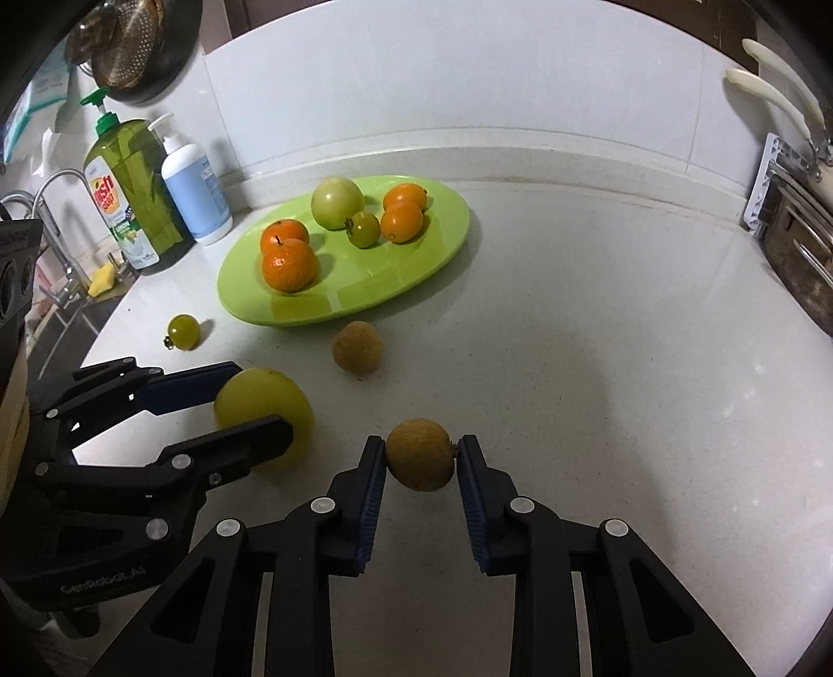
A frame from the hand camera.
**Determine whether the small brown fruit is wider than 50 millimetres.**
No

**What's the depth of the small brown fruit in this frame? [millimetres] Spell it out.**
One hundred seven millimetres

